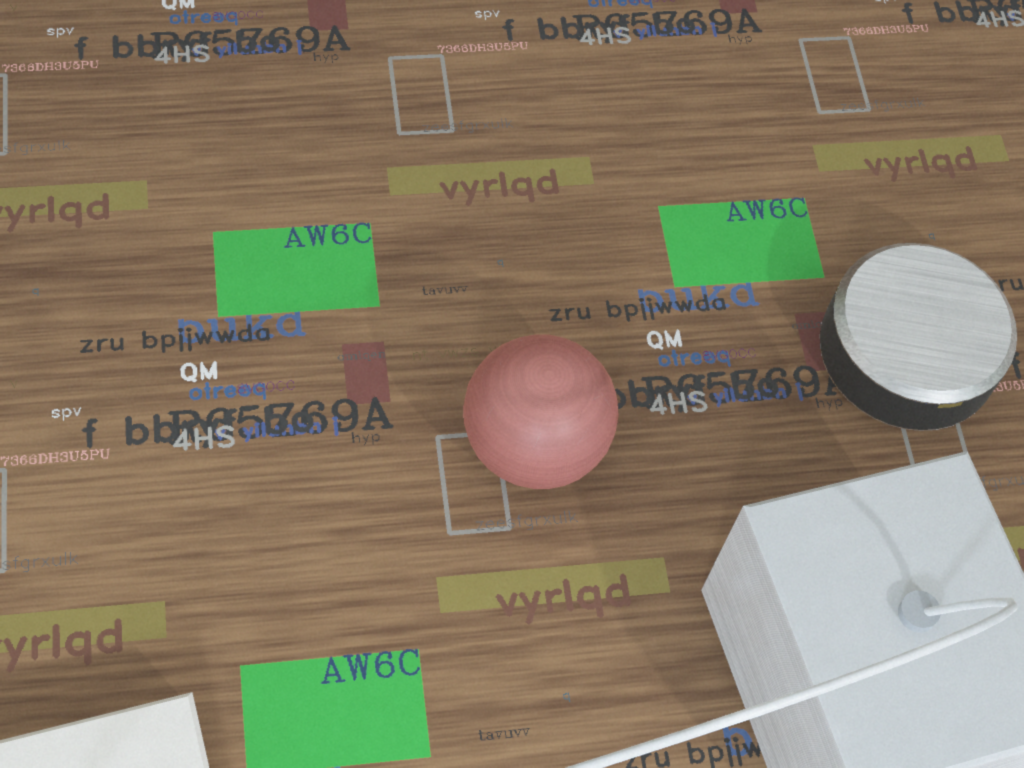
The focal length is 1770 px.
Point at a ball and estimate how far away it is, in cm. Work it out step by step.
Pixel: (540, 411)
Opposite edges: (486, 357), (595, 466)
Size in pixels = sqrt((595 - 486)^2 + (466 - 357)^2) = 154 px
Actual size ≈ 6.5 cm
Depth = focal length * actual size / size in pixels = 1770 * 6.5 / 154 = 74.7 cm
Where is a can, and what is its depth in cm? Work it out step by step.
Pixel: (917, 336)
Opposite edges: (833, 295), (1001, 379)
Size in pixels = sqrt((1001 - 833)^2 + (379 - 295)^2) = 188 px
Actual size ≈ 8.4 cm
Depth = focal length * actual size / size in pixels = 1770 * 8.4 / 188 = 79.1 cm
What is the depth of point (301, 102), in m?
0.870
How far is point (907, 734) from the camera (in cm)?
64.6
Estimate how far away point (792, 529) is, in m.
0.682
